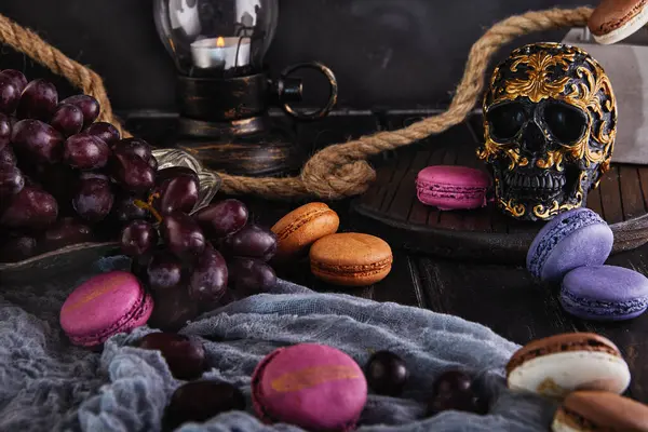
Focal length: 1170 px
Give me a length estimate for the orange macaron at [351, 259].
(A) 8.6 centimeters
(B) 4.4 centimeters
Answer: B
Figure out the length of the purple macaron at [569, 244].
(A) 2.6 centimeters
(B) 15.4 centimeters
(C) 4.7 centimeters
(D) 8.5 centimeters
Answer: C
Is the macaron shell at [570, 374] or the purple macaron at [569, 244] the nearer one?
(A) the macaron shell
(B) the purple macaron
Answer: A
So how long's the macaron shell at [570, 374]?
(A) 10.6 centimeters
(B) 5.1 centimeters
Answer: B
